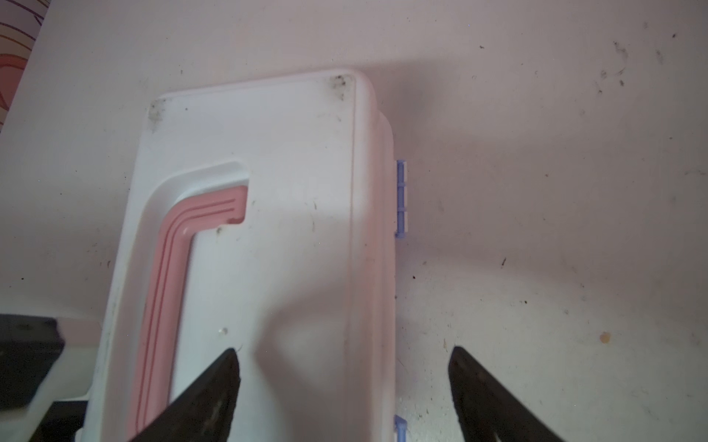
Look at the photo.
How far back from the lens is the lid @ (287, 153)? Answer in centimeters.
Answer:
about 11.8 centimeters
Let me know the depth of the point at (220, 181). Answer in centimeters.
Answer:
about 13.1 centimeters
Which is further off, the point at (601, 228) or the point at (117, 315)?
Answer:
the point at (601, 228)
